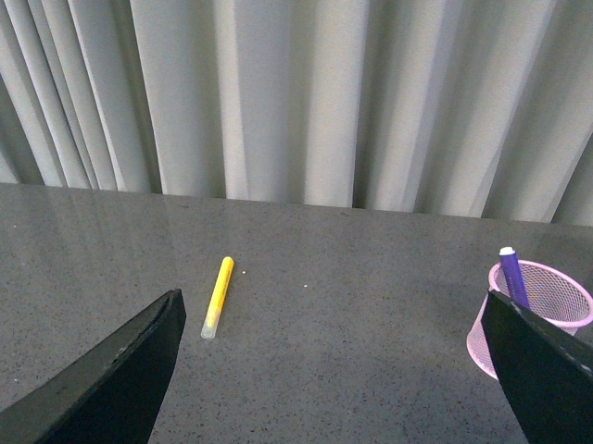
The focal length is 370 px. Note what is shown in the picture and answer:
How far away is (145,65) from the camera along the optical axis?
0.546 meters

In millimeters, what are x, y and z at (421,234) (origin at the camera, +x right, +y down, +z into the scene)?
(208, 11, 615)

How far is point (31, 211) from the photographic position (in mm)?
625

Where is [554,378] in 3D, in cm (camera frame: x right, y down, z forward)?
(5.3, 3.1, 7.5)

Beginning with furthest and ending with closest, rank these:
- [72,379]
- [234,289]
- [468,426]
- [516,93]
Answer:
[516,93]
[234,289]
[468,426]
[72,379]

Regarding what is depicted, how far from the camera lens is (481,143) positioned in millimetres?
605

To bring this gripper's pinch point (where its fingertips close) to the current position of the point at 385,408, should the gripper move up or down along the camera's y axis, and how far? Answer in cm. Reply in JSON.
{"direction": "down", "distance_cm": 14.8}

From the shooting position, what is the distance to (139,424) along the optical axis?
7.8 cm

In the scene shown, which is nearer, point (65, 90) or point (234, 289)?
point (234, 289)

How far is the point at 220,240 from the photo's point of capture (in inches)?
22.39

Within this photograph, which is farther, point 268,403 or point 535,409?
point 268,403

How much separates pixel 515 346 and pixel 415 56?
0.543 m

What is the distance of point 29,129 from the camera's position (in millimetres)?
638

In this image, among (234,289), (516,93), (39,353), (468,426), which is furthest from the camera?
(516,93)

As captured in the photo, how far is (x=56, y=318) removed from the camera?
42.0 cm

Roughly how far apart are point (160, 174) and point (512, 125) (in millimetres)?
602

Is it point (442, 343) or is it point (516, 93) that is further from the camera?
point (516, 93)

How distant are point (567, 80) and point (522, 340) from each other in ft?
2.094

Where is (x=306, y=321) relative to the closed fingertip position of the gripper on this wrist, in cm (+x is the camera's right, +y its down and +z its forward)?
(0.3, 8.9, 33.2)

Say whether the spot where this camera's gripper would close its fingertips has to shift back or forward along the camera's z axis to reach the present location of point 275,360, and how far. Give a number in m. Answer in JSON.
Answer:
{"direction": "forward", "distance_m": 0.283}

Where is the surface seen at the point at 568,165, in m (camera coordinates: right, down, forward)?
(0.441, -0.102, 0.594)

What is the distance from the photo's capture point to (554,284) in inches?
14.61

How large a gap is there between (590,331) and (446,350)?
18.4cm

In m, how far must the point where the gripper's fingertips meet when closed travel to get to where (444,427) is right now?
0.305

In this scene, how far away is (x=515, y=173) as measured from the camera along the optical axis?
0.648m

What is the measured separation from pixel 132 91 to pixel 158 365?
0.640 m

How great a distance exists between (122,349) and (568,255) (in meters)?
0.691
